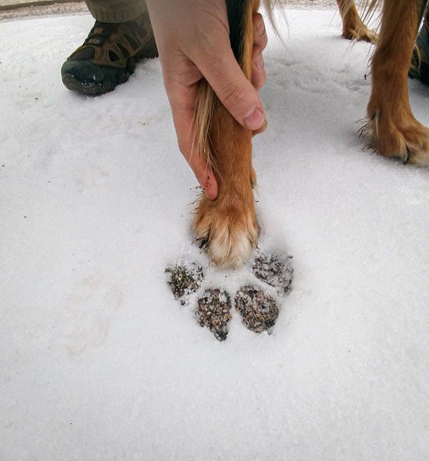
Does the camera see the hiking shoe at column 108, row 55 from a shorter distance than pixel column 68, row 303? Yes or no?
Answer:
no
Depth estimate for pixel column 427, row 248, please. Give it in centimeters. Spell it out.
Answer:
forty-eight centimetres
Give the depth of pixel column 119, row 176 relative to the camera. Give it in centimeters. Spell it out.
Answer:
fifty-eight centimetres
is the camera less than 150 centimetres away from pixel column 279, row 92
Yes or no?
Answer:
yes
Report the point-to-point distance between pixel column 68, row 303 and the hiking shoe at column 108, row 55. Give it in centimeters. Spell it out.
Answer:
fifty centimetres
